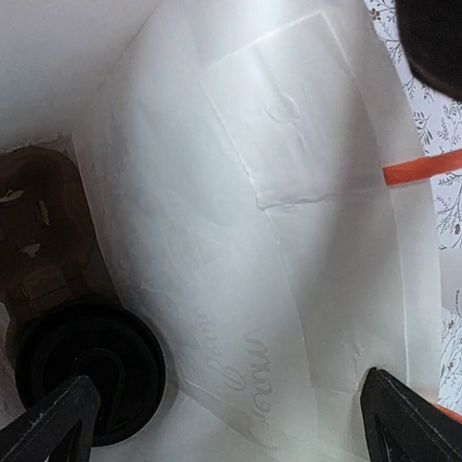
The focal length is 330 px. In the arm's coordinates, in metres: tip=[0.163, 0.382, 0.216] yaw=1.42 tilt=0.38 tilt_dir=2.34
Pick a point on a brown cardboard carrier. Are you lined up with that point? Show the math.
Brown cardboard carrier: pixel (14, 226)
Spot straight below the gripper: (170, 257)
Error right in the picture ≈ -0.121 m
Error up in the picture ≈ 0.041 m
Picture right, in the arm's axes = (cos(yaw), sin(yaw)) = (cos(1.42), sin(1.42)) = (0.150, 0.989)
Picture up, in the arm's axes = (-sin(yaw), cos(yaw)) = (-0.989, 0.150)
Move = error right × picture right + error up × picture up = -0.121 × (0.150, 0.989) + 0.041 × (-0.989, 0.150) = (-0.059, -0.114) m
New position = tip + move = (0.163, 0.382) + (-0.059, -0.114) = (0.104, 0.268) m
Distance to move = √((-0.059)² + (-0.114)²) = 0.128 m
Lined up (within 0.02 m)? 0.128 ≥ 0.02, so no
